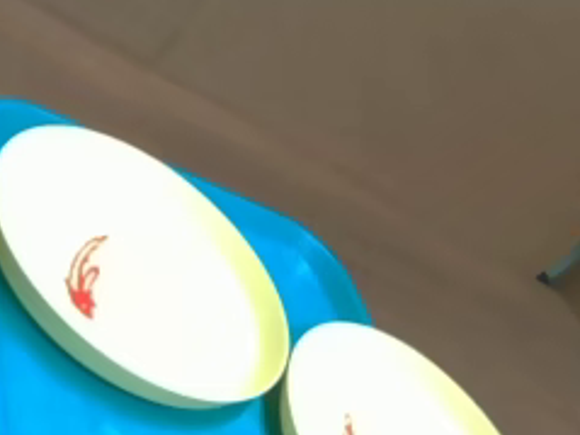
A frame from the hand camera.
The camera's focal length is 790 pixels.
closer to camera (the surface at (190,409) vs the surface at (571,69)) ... surface at (190,409)
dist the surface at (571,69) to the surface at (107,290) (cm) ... 61.1
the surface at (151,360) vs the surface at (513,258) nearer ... surface at (151,360)
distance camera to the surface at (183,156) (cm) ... 57.3
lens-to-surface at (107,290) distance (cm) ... 38.7
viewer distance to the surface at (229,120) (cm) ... 69.0
